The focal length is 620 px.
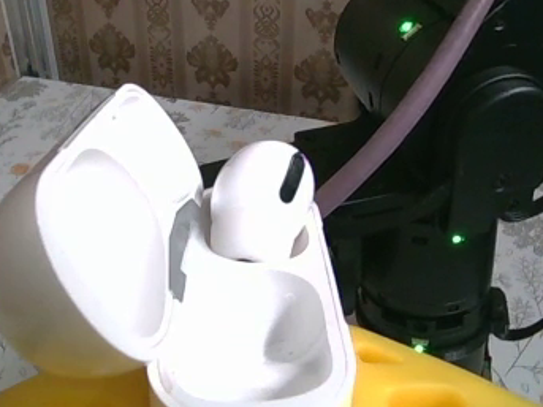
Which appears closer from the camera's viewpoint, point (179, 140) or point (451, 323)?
point (179, 140)

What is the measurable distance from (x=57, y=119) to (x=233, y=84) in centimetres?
22.1

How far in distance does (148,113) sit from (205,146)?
556mm

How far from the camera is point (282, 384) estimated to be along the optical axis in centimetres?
6.5

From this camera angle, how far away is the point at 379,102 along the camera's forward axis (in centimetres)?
20.7

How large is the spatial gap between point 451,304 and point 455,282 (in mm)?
11

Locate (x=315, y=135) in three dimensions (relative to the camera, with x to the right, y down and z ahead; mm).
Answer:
(18, -28, 250)

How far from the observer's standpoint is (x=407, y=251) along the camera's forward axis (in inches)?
9.58

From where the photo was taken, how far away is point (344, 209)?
21.8 cm

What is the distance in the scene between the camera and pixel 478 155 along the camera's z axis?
0.192 metres

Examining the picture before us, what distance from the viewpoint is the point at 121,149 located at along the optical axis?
3.06 inches

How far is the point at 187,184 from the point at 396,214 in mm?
138

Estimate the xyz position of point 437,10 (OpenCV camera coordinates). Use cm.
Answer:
(5.3, -6.2, 19.6)

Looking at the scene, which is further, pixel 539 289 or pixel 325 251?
pixel 539 289

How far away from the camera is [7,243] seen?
0.053 metres

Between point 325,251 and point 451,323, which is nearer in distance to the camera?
point 325,251

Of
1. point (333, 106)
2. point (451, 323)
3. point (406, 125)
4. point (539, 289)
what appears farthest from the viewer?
point (333, 106)

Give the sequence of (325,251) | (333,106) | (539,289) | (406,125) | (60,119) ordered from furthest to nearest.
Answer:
(333,106), (60,119), (539,289), (406,125), (325,251)

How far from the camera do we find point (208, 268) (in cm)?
7.7

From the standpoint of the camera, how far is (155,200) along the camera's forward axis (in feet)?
0.261

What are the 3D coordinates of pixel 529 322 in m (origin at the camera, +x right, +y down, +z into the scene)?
(0.186, 0.085, 0.468)

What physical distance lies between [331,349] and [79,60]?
82.5cm
